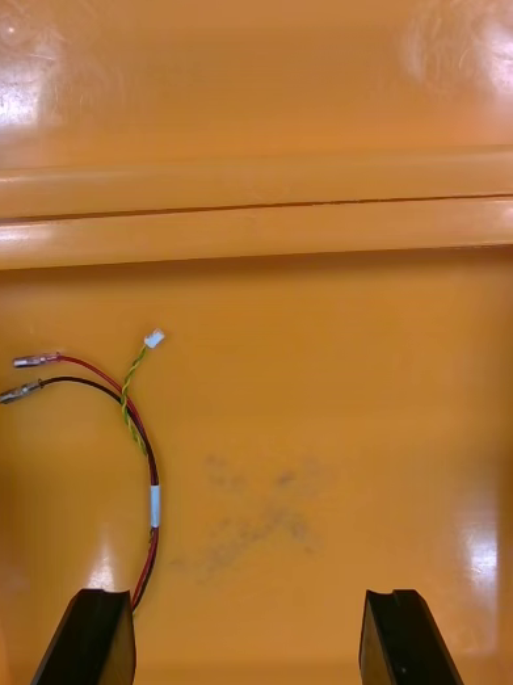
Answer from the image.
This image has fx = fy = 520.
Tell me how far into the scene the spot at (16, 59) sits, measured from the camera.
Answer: 8.5in
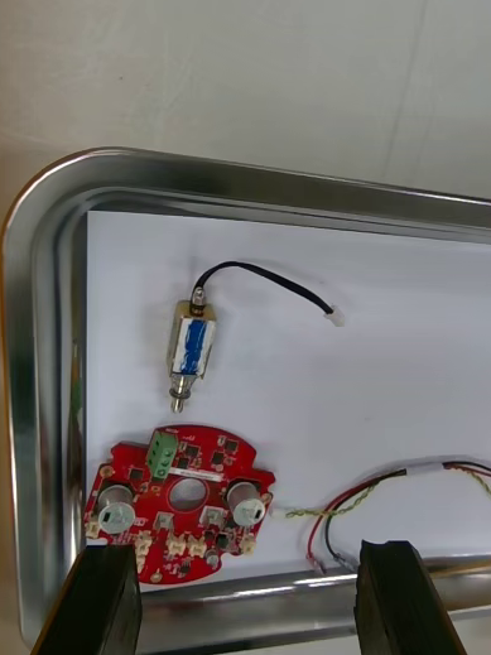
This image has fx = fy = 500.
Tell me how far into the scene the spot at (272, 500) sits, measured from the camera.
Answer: 10.7in
